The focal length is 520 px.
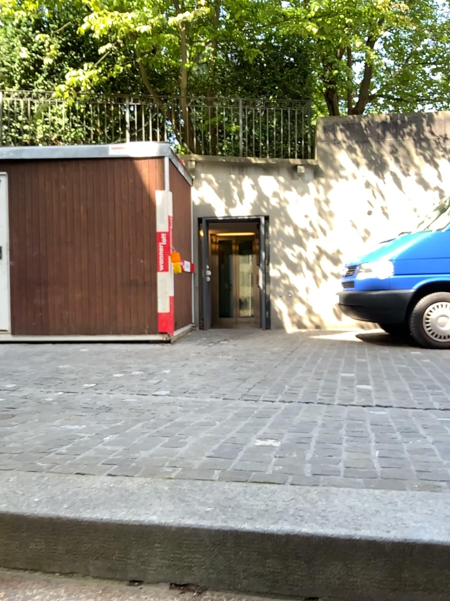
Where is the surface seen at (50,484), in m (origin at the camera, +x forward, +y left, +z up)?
(1.55, 0.52, -0.55)

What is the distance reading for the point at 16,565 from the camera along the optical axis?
4.54 ft

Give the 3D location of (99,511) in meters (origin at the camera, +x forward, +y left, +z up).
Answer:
(1.37, 0.33, -0.55)

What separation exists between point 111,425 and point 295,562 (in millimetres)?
1290

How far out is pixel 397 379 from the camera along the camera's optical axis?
373 centimetres

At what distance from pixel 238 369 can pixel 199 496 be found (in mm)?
2825

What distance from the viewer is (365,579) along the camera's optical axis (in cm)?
120

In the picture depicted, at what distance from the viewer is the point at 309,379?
150 inches

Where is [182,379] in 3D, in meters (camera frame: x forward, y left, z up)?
(3.77, 0.30, -0.57)

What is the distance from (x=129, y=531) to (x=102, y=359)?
12.1 ft

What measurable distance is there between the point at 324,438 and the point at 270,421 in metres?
0.40

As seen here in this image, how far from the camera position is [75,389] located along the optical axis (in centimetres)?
340

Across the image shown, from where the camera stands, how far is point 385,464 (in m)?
1.69

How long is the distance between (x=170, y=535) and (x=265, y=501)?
0.87 ft

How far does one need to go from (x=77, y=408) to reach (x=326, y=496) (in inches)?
67.4

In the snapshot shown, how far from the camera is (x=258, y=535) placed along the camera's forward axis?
124 cm

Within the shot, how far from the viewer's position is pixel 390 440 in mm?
2028

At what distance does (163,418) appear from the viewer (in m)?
2.49
